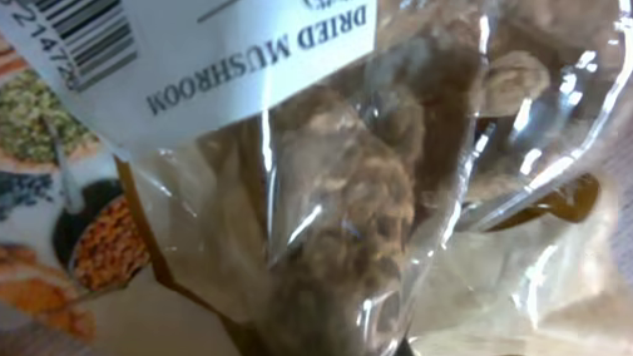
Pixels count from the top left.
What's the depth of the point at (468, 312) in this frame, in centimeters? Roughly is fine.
12 cm
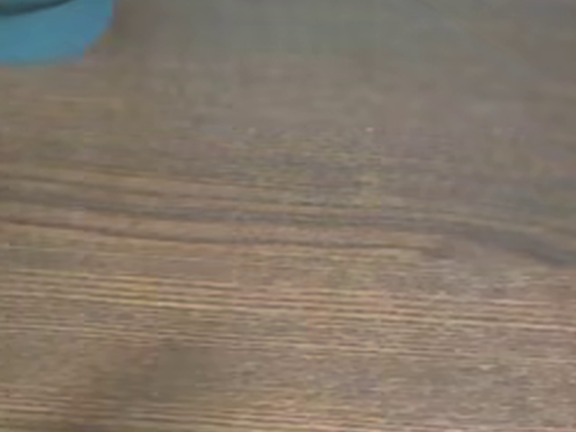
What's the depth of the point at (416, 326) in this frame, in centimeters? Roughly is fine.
25 cm
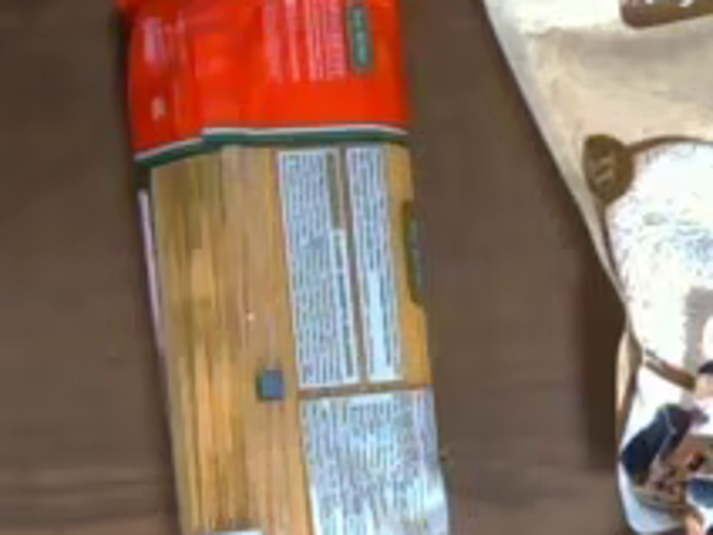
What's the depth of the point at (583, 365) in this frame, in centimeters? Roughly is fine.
37 cm
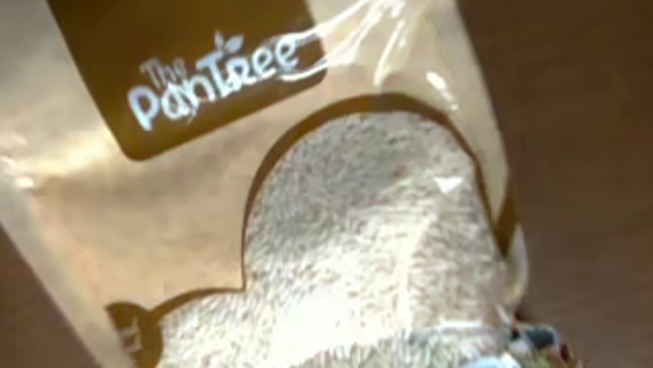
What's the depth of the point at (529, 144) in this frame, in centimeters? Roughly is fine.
24 cm
